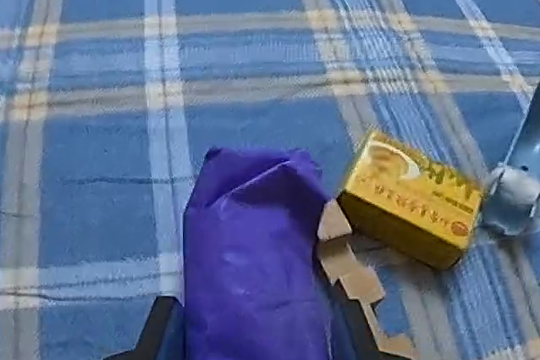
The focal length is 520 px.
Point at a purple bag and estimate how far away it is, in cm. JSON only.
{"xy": [258, 320], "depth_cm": 11.4}
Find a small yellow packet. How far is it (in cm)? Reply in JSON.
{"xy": [399, 197], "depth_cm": 14.5}
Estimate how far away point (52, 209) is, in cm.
14.5
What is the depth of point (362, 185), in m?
0.15
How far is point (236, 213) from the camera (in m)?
0.13
